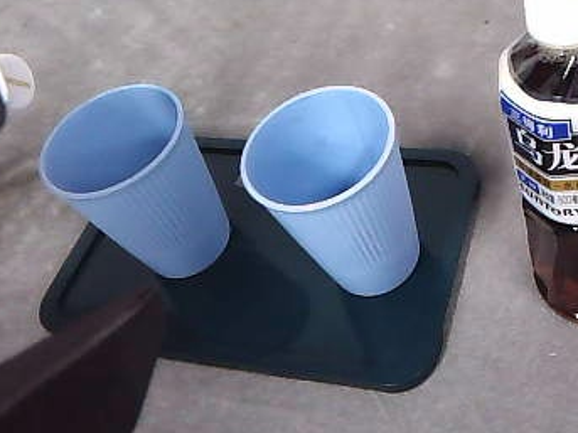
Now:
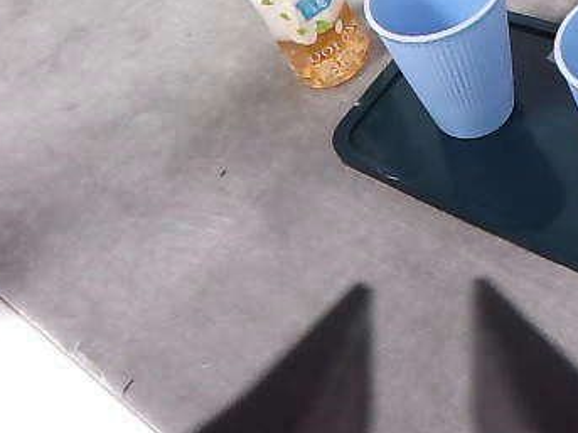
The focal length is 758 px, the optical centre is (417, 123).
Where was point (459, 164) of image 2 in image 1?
[185, 306]
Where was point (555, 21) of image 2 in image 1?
hidden
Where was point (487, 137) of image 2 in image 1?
[209, 269]
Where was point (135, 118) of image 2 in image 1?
out of view
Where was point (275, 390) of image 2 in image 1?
on the gripper
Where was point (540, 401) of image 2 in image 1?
on the gripper
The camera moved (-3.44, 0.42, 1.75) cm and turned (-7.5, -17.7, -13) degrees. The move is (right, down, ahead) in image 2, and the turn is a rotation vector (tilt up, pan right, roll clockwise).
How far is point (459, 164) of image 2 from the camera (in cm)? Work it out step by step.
In image 1: (185, 306)
Lens distortion: small
With the camera's turn undone = (185, 306) rotated by (7.5, 17.7, 13) degrees = (405, 170)
Shift in x = 405 - 459 = -54 px
Pixels from centre = 405 - 417 = -12 px
Depth = (focal length · move right - pixels from centre · move ahead) / shift = (758 · (-3.44) - (-12) · 1.75) / (-54) = (-2607.52 - (-21)) / (-54) = -2586.52 / (-54) = 47.9 cm
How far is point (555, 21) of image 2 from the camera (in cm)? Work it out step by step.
In image 1: hidden, so can't triangulate
Depth by eye ≈ 53.9 cm
